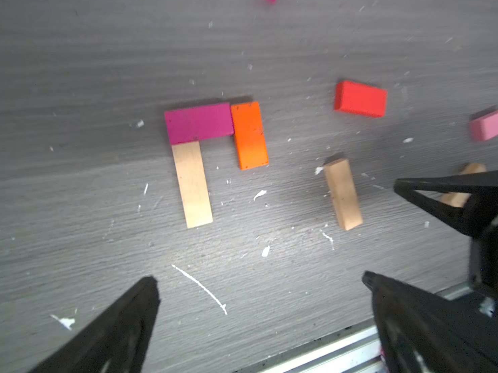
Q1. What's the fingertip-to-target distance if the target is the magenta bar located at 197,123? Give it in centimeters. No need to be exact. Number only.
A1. 15

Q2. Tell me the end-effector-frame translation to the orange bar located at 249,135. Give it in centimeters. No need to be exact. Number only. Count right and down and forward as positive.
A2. [-1, -1, 14]

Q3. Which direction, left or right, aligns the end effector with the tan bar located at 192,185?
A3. left

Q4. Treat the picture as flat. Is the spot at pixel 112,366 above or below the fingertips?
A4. below

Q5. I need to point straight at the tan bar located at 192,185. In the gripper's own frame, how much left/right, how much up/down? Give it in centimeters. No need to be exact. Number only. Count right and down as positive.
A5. [-6, 2]

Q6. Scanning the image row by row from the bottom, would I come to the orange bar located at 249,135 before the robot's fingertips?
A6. no

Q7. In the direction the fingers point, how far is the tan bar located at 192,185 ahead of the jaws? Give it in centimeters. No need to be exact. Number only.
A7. 11

